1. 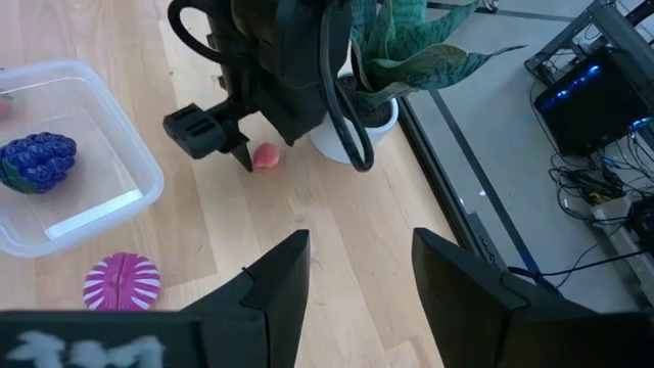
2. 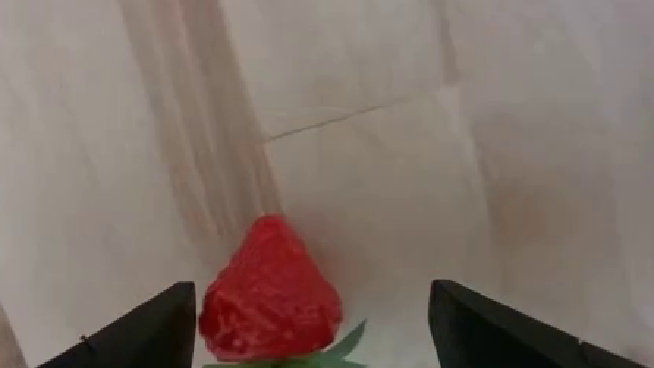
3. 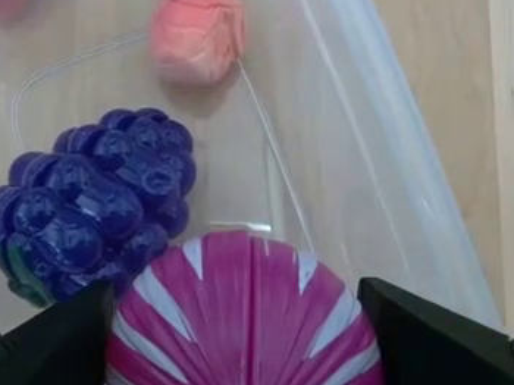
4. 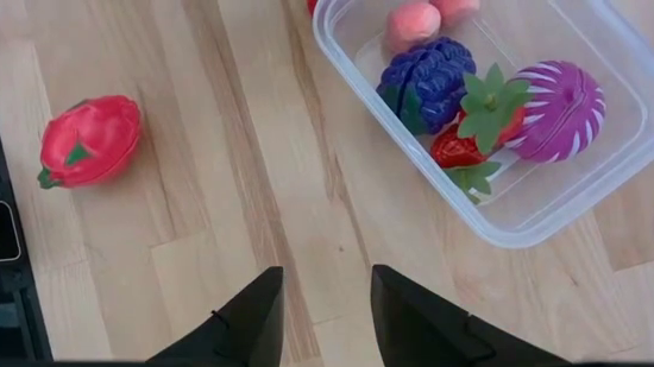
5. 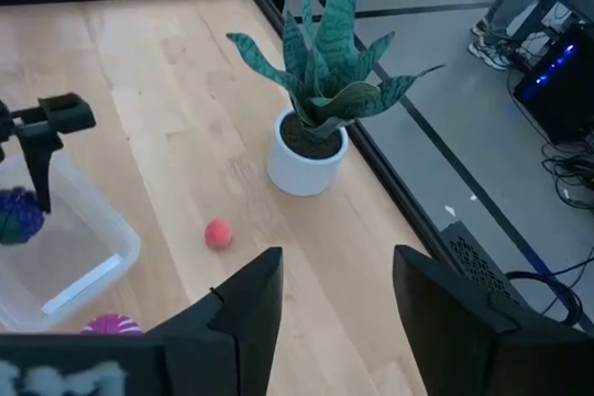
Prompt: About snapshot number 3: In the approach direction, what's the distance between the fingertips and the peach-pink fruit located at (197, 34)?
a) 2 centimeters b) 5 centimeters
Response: b) 5 centimeters

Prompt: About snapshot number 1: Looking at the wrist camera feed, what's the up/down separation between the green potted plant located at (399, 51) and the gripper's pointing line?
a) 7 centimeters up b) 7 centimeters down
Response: a) 7 centimeters up

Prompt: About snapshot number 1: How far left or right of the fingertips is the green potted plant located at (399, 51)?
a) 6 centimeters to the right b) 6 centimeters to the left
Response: a) 6 centimeters to the right

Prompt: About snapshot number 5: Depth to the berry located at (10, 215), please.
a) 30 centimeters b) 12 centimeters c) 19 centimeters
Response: a) 30 centimeters

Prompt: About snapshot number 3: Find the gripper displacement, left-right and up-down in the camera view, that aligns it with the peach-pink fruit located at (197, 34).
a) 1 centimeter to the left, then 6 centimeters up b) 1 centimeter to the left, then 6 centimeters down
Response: a) 1 centimeter to the left, then 6 centimeters up

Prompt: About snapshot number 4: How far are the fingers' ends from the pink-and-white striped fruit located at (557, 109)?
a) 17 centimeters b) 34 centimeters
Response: a) 17 centimeters

